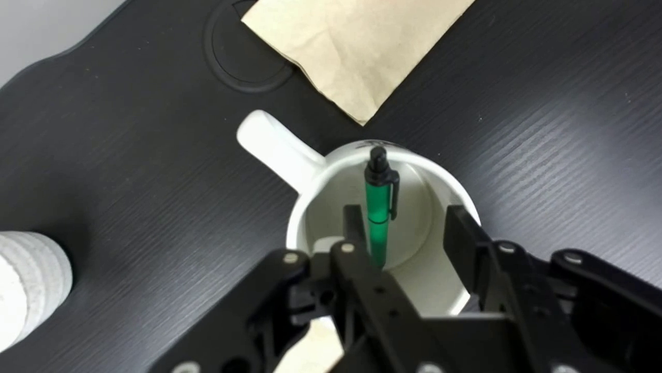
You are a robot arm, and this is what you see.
Which has the lower depth value, the ribbed white pot at <41, 280> or the green pen at <379, 207>? -> The green pen.
Checking: how far is the ribbed white pot at <41, 280> from the green pen at <379, 207>? Measure in mm. -> 226mm.
Depth check: is the black table at <155, 155> in front of the spot at pixel <208, 356> from the camera's point of view? Yes or no? -> No.
Depth-wise, the white mug at <297, 228> or the spot at pixel <288, 289>: which comes first? -> The spot at pixel <288, 289>.
